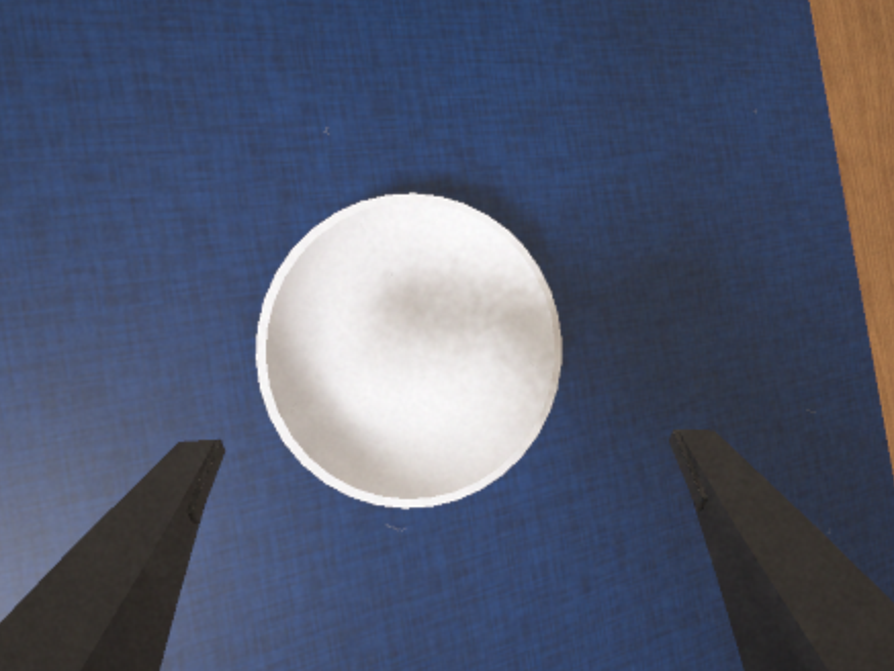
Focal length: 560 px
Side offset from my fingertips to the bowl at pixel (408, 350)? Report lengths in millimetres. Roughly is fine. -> left 16
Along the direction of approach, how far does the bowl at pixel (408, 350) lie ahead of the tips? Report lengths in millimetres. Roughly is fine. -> 90
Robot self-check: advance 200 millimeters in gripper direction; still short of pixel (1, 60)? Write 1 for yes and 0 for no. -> 0
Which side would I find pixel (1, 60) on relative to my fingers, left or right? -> left
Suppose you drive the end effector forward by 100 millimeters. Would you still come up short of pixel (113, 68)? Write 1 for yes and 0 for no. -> 1
